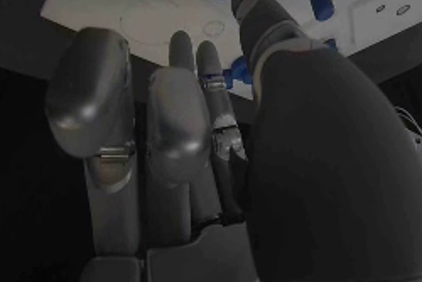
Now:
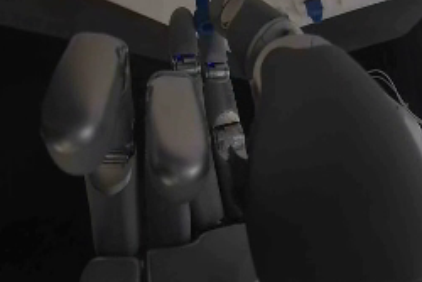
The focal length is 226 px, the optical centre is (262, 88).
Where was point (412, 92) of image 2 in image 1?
out of view
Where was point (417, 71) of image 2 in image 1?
out of view
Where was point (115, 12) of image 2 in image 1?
[145, 67]
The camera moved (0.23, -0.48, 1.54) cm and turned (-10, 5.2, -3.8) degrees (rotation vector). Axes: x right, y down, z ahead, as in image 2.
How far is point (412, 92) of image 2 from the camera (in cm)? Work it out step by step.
Same point in image 1: out of view, so can't triangulate
Depth by eye ≈ 121.6 cm
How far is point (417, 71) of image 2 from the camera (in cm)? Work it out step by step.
Same point in image 1: out of view, so can't triangulate
Depth by eye ≈ 121.2 cm
